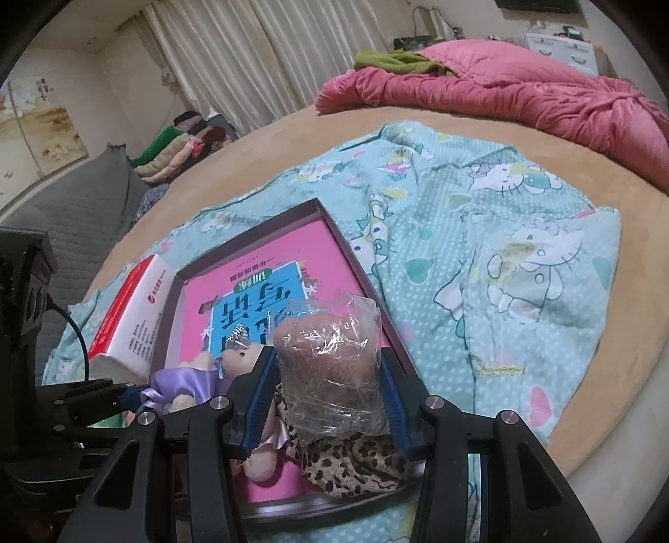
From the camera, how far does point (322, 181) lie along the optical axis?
0.417 m

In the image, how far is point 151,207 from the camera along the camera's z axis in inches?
44.91

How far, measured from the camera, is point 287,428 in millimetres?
140

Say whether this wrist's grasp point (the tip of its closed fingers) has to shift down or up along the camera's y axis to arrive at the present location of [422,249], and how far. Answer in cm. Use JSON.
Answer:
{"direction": "up", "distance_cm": 7.0}

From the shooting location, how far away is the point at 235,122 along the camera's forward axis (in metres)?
2.167

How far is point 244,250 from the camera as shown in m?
0.324

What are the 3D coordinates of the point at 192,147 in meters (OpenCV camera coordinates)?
(-0.991, -1.003, 1.484)

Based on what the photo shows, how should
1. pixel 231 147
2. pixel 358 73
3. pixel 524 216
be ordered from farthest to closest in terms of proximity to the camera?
pixel 231 147 → pixel 358 73 → pixel 524 216

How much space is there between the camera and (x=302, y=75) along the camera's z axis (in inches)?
79.82

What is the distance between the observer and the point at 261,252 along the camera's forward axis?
1.037 feet

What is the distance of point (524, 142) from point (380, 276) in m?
0.381

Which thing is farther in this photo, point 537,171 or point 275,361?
point 537,171

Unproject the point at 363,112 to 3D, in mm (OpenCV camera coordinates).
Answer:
(112, -584, 723)

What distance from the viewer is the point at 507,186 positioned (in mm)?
228

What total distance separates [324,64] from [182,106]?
155.5cm

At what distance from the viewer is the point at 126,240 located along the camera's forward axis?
856mm

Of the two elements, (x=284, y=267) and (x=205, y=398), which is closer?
(x=205, y=398)

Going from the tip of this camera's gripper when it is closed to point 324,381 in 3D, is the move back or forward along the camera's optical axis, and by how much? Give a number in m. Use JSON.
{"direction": "back", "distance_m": 0.028}

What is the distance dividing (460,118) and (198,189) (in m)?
0.862

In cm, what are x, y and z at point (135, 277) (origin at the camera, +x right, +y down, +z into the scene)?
(-25.2, -1.2, 26.6)

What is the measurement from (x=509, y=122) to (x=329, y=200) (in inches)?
17.34

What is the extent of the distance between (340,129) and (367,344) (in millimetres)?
721

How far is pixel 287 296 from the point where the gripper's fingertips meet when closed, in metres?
0.127

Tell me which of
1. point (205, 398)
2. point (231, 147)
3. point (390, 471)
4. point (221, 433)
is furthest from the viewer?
point (231, 147)

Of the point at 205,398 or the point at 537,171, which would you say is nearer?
the point at 205,398

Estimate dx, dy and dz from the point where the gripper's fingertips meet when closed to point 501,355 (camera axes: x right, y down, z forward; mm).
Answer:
(110, 8, 7)

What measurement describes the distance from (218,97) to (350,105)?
6.718 feet
